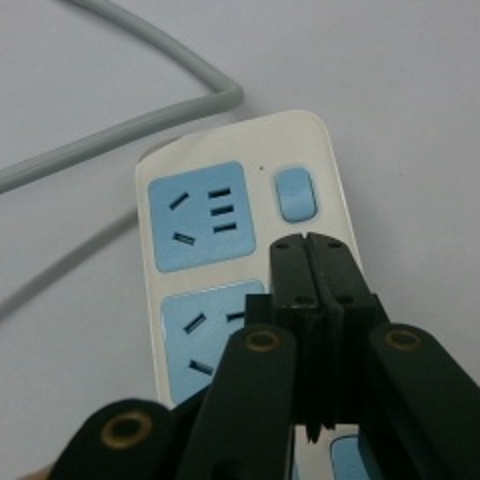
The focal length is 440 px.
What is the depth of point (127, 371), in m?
0.169
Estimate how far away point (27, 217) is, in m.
0.193
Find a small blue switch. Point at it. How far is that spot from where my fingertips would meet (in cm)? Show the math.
Where the fingertips would meet: at (307, 269), depth ≈ 11.4 cm
Small blue switch: at (295, 191), depth ≈ 14.5 cm
Ahead = object depth - fingertip depth = 14.5 - 11.4 = 3.1 cm
Right of the fingertips ≈ -0.1 cm
Down from the fingertips ≈ -2.4 cm
Total distance = √(ahead² + right² + down²) = √(3.1² + (-0.1)² + (-2.4)²) = 3.9 cm
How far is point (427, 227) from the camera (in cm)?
16.7
